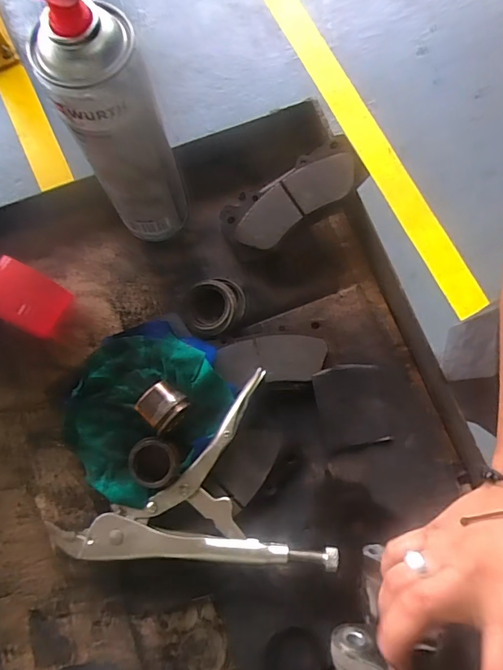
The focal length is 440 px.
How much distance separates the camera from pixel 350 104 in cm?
137.7

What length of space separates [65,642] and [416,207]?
1.357 m

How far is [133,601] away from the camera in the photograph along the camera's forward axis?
1.238 feet

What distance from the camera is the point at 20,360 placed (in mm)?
415

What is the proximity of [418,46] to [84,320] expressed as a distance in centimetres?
150.0

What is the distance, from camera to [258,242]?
424mm

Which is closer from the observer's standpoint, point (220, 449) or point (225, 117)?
point (220, 449)

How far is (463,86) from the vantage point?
1.382 metres

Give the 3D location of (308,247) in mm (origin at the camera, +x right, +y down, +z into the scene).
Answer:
(56, -86, 428)

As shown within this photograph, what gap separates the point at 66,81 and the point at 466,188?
1398 millimetres

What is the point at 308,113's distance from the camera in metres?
0.436

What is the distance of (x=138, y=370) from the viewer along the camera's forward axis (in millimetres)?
404

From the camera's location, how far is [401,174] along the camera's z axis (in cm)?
136.5

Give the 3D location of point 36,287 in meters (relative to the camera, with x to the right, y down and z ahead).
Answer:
(-0.181, -0.040, 0.370)

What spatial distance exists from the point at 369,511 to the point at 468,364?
230 mm

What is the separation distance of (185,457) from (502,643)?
0.825 ft

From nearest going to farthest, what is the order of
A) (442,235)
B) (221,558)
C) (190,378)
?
(221,558) < (190,378) < (442,235)

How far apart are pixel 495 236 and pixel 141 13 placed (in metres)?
1.412

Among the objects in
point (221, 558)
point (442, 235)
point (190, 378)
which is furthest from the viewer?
point (442, 235)

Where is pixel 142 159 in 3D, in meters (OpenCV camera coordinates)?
(-0.080, -0.129, 0.323)

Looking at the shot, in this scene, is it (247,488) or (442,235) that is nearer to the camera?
(247,488)

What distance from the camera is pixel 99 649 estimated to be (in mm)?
364
